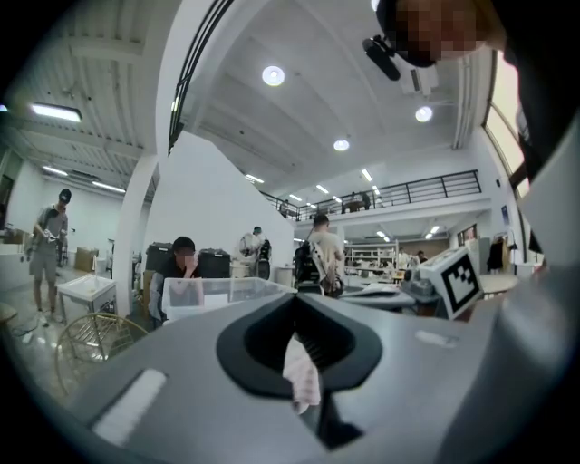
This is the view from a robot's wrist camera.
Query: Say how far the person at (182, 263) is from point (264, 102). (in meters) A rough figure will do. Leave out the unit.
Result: 5.79
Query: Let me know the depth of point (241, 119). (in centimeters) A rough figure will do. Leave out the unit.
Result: 461
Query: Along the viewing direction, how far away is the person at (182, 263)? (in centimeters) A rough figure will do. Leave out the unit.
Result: 106
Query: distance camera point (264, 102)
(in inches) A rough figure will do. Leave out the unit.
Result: 157
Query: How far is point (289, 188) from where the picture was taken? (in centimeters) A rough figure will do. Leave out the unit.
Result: 839
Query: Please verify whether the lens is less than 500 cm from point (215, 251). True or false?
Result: True.
